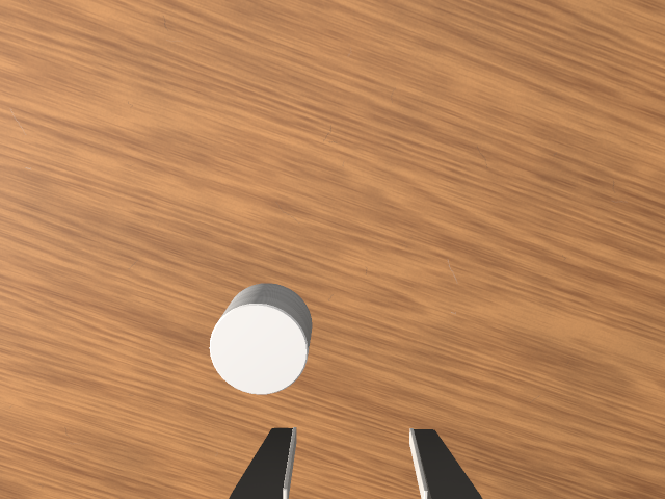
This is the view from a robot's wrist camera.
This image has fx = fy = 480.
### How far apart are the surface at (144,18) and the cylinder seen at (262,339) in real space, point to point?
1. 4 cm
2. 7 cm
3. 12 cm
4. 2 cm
3.

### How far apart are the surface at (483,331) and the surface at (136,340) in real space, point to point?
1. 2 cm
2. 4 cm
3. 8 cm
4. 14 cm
4.

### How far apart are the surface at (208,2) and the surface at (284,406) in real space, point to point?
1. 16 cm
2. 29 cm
1.

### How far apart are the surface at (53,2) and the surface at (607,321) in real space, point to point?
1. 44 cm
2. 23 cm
2.

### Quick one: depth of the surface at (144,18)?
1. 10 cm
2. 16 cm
2.

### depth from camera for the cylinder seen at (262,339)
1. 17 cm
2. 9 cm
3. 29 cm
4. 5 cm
1.

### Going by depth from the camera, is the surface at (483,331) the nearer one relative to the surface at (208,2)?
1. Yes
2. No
2.

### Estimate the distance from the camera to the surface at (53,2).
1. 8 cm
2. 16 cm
2.

